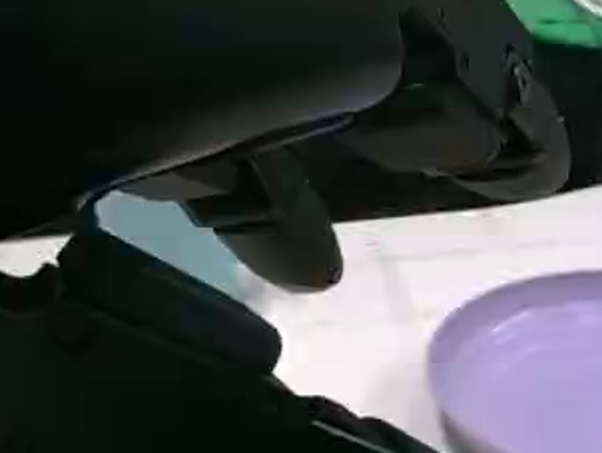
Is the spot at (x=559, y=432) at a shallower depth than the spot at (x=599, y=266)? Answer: Yes
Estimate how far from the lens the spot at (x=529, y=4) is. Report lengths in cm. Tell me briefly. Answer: 102.7 cm or so.
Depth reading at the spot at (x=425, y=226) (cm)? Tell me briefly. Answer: Roughly 62.0 cm.
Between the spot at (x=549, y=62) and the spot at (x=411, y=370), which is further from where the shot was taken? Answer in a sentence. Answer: The spot at (x=549, y=62) is the farther one.
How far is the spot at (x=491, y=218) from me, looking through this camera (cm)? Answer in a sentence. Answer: That's 62.3 cm.
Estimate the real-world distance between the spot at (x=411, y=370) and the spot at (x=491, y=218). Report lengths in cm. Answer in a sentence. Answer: It comes to 24.6 cm.
